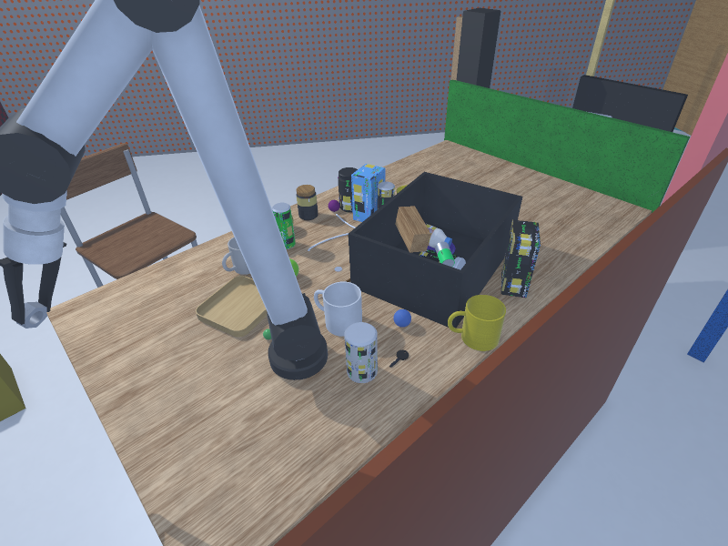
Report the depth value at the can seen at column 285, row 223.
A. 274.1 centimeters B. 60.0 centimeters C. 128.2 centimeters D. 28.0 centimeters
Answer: C
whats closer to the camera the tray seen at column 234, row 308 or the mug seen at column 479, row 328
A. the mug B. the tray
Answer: A
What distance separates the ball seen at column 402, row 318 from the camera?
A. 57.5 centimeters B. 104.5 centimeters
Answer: B
